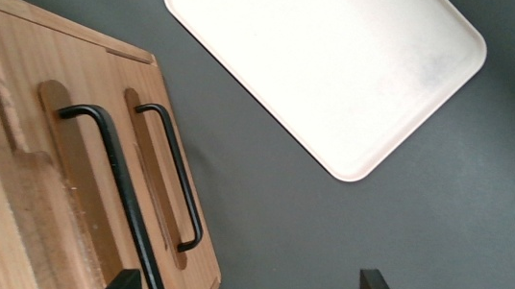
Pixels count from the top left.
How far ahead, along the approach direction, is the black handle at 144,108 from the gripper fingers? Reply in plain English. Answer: To be level with the black handle at 144,108, the gripper must still advance 25.2 cm.
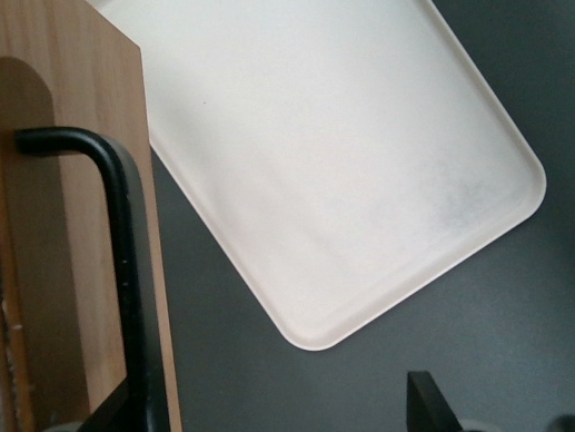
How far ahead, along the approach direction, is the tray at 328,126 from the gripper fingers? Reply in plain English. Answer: To be level with the tray at 328,126, the gripper must still advance 24.0 cm.
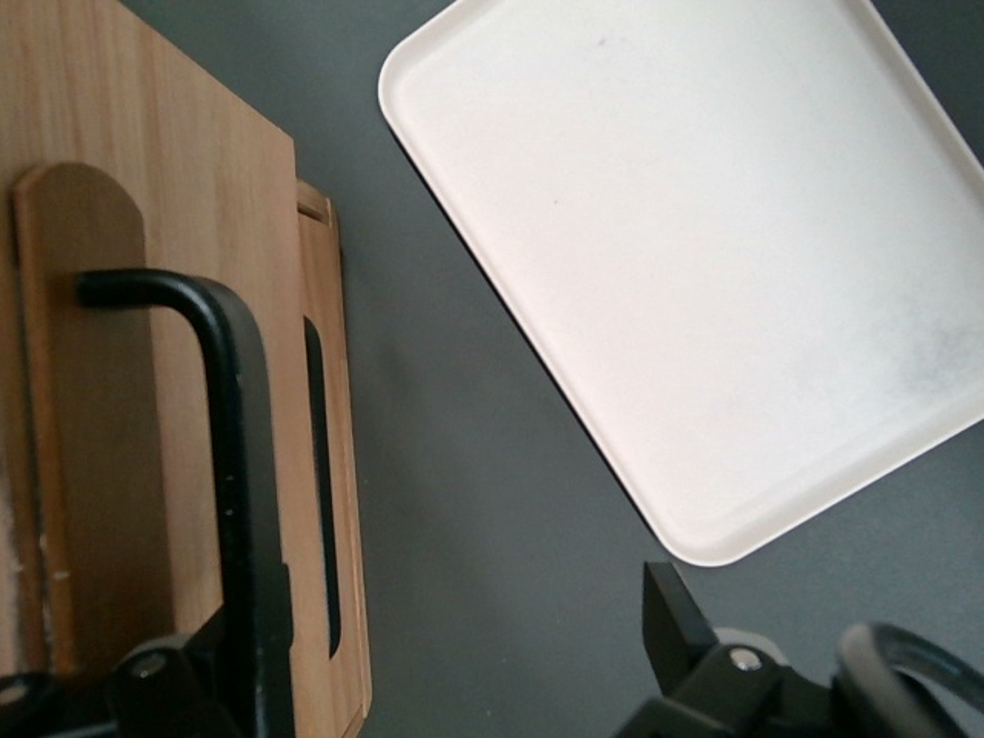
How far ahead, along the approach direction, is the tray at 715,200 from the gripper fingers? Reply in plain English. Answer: To be level with the tray at 715,200, the gripper must still advance 22.2 cm.
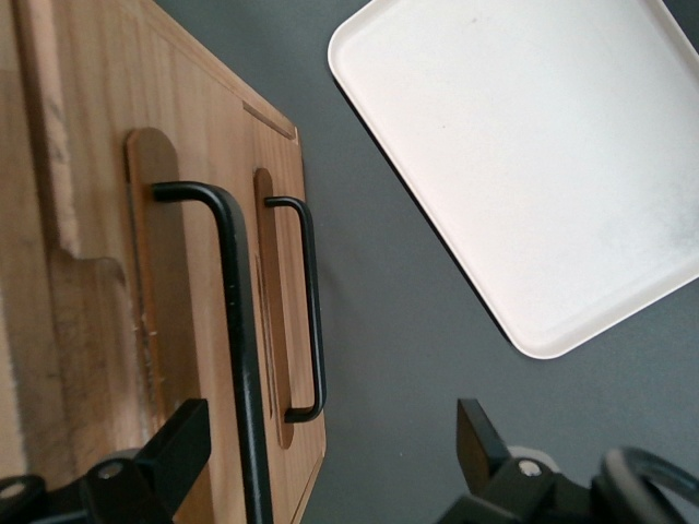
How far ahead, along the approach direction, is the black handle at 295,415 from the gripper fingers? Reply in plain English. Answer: To be level with the black handle at 295,415, the gripper must still advance 14.8 cm.
